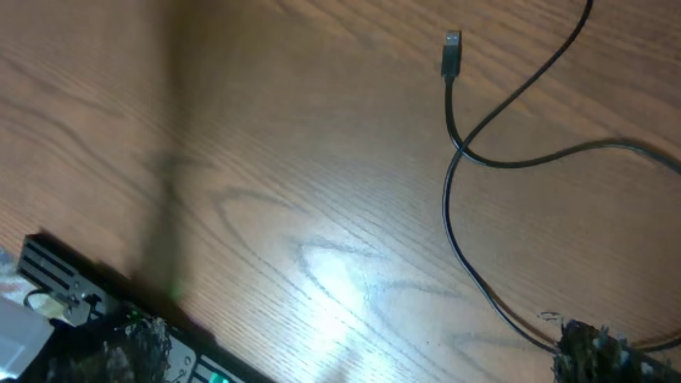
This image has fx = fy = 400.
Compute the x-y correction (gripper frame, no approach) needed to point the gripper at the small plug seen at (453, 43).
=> 93 millimetres right / 67 millimetres up.
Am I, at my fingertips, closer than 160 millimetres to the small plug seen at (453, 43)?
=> No.
